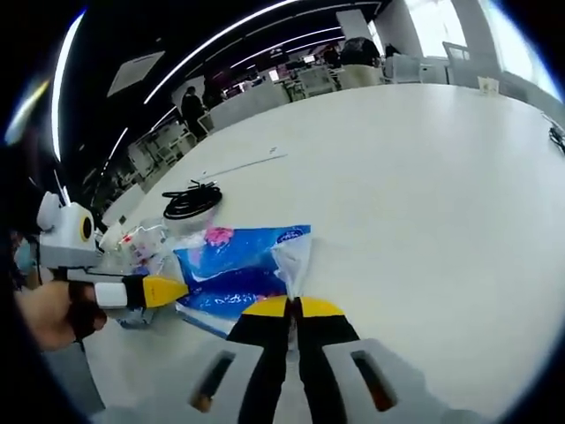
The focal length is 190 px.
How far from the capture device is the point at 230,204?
26.1 cm

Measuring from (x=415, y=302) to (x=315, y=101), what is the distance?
2.410ft

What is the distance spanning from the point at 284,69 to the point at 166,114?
385.5cm

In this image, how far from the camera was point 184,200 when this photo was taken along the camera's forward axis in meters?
0.266

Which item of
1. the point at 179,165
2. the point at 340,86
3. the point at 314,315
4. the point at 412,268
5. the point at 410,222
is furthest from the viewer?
the point at 340,86

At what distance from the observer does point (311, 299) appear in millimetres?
100

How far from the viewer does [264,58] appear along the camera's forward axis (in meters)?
2.331

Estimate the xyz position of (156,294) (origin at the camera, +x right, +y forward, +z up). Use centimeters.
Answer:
(-11.9, 12.2, -7.1)

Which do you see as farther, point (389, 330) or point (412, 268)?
point (412, 268)

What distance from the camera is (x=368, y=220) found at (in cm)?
15.3

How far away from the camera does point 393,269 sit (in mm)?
113

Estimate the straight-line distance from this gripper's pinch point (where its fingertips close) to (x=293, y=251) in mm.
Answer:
31

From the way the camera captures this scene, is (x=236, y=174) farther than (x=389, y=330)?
Yes

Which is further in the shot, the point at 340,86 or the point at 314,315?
the point at 340,86

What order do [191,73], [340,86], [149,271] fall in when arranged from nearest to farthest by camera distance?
[149,271], [340,86], [191,73]

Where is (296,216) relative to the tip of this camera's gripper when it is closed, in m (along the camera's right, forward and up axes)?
(-0.006, 0.063, 0.053)

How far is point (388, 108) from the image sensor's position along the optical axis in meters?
0.339

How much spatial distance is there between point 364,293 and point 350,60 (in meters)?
2.422

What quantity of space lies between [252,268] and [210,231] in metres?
0.088

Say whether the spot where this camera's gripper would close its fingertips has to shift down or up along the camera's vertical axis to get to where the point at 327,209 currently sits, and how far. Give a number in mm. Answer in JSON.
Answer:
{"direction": "up", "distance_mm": 60}

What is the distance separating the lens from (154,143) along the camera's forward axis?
4068 millimetres

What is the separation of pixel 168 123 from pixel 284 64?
3894 millimetres

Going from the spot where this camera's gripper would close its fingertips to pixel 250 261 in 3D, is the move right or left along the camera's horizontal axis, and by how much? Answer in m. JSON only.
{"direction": "left", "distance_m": 0.041}

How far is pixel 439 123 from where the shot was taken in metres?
0.226

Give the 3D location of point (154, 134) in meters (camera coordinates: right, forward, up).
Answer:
(-3.995, 3.965, 2.337)

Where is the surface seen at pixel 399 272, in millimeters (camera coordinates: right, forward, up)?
(75, 110, -40)

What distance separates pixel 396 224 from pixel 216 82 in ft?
12.460
